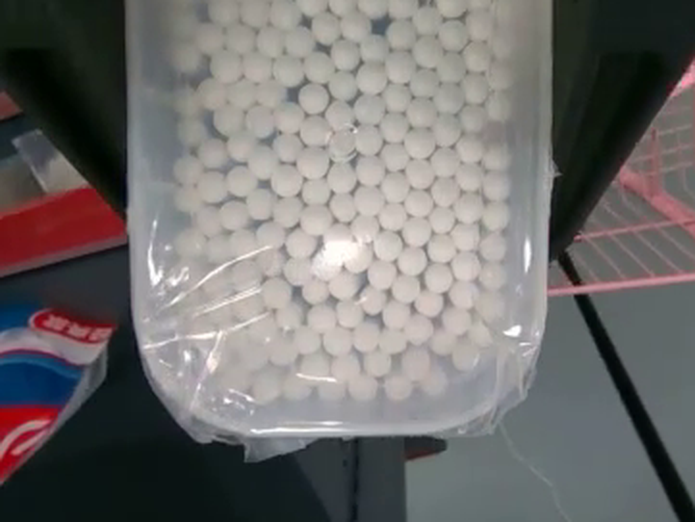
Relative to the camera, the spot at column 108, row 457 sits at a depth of 470 millimeters.
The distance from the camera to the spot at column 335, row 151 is 113 millimeters.
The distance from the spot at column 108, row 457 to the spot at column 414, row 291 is 417 millimeters.
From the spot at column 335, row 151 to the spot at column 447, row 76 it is 24 millimeters.
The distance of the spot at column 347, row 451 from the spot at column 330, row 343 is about 471 millimeters.
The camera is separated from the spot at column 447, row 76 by 110 millimeters.
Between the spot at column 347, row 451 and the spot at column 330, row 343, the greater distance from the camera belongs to the spot at column 347, row 451.
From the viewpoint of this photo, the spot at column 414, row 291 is 116 millimeters away.
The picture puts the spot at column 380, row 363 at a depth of 120 millimeters.
